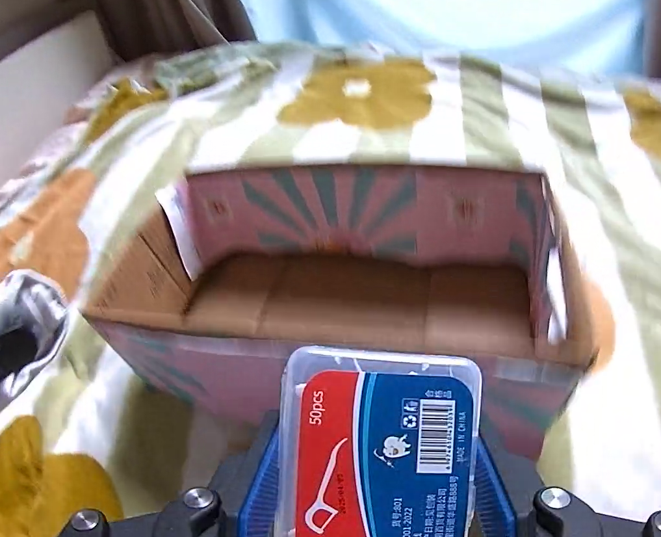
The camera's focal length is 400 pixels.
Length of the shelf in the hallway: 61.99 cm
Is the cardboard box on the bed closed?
No, it's open.

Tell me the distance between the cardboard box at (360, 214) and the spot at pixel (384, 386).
~21.8 cm

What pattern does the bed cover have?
It has large flowers over green and white stripes.

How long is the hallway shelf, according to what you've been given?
61.99 cm

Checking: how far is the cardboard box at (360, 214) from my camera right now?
That's 30.2 cm.

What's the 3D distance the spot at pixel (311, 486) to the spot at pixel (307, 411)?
I get 1.9 cm.

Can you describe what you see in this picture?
My gripper is at a clear plastic case with a red and blue label, in front of an open pink cardboard box on a bed with a floral, striped cover.

